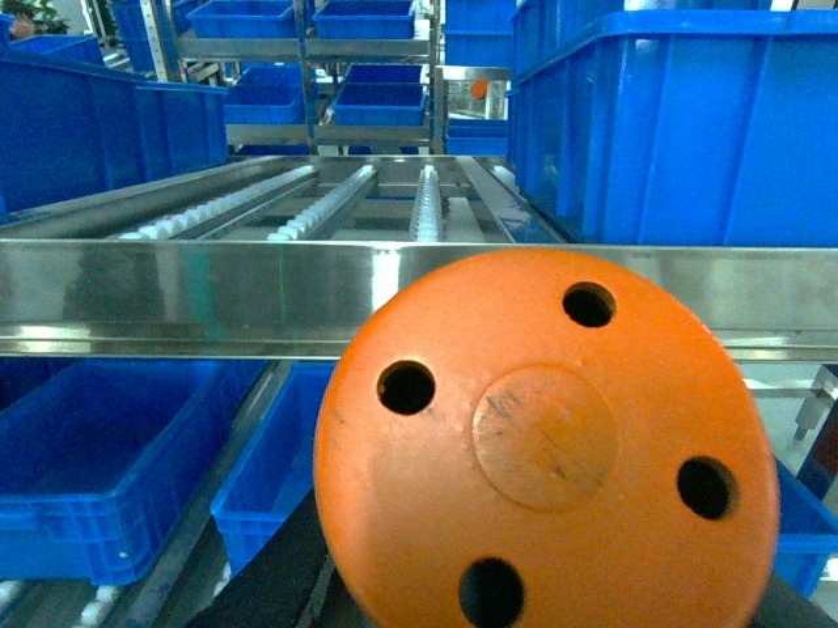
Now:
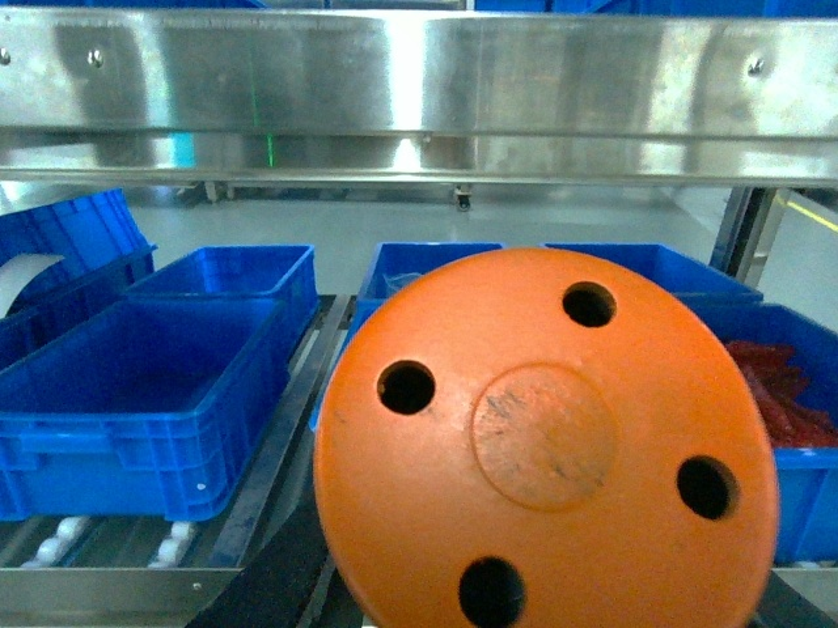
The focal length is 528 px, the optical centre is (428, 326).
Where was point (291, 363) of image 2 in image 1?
[236, 417]
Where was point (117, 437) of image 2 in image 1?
[44, 515]
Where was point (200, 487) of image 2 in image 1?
[123, 555]
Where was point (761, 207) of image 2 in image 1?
hidden
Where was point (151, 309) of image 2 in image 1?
[102, 370]
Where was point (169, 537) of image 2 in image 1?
[94, 600]
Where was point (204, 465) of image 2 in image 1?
[126, 535]
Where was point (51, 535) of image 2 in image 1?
out of view
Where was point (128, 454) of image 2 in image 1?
[56, 528]
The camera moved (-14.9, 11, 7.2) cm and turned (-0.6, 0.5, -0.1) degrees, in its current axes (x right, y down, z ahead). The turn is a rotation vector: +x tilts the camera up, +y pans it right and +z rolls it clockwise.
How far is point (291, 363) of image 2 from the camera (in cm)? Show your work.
Same point in image 1: (236, 417)
Lens distortion: small
Without the rotation = (236, 417) rotated by (0.6, -0.5, 0.1) degrees = (231, 411)
Disparity in x = 231 - 291 = -60 px
Pixels from centre = 231 - 428 = -197 px
Depth = (focal length * move right - pixels from centre * move ahead) / disparity = (528 * (-14.9) - (-197) * 7.2) / (-60) = (-7867.2 - (-1418.4)) / (-60) = -6448.8 / (-60) = 107.5 cm
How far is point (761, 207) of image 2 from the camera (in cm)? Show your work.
Same point in image 1: hidden, so can't triangulate
Depth by eye: about 117.1 cm
